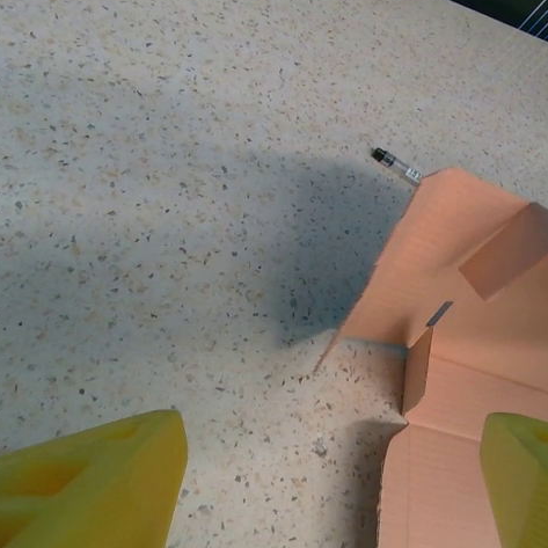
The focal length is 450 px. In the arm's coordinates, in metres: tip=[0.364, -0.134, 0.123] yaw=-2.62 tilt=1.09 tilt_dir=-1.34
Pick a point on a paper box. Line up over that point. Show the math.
Paper box: pixel (520, 313)
Spot straight below the gripper: (197, 482)
Error right in the picture ≈ 0.140 m
Error up in the picture ≈ 0.082 m
Picture right, in the arm's axes = (cos(yaw), sin(yaw)) = (cos(-2.62), sin(-2.62)) = (-0.867, -0.498)
Picture up, in the arm's axes = (-sin(yaw), cos(yaw)) = (0.498, -0.867)
Move = error right × picture right + error up × picture up = 0.140 × (-0.867, -0.498) + 0.082 × (0.498, -0.867) = (-0.081, -0.141) m
Target = tip + move = (0.364, -0.134) + (-0.081, -0.141) = (0.283, -0.275) m
Distance to move = √((-0.081)² + (-0.141)²) = 0.163 m
Lined up before moving (within 0.02 m)? 0.163 ≥ 0.02, so no
